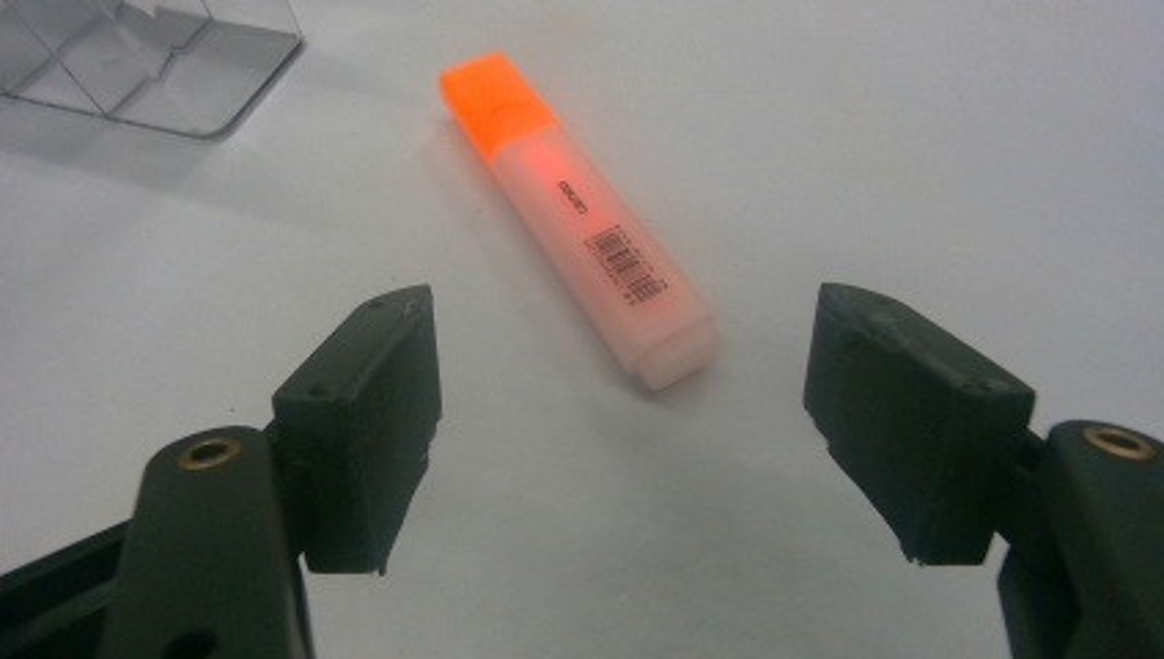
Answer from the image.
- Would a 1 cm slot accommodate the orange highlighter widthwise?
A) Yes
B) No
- B
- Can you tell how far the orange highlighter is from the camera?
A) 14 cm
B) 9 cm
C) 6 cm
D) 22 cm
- A
